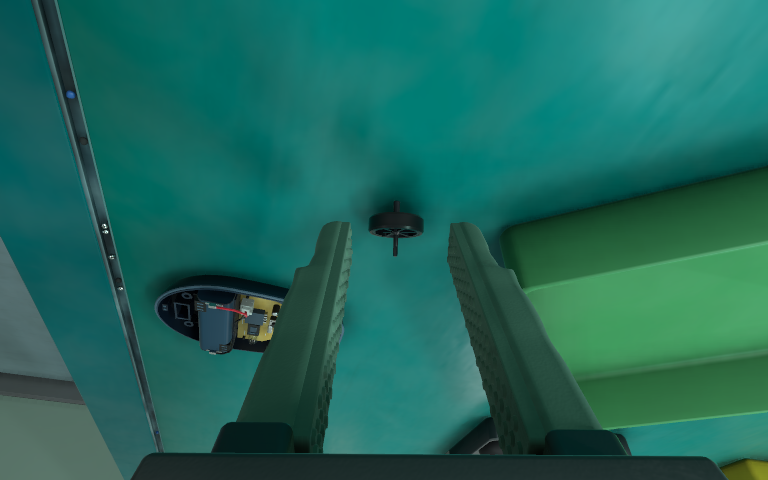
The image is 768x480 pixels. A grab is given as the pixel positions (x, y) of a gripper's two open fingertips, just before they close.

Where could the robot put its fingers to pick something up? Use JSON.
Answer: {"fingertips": [[344, 218], [447, 216]]}

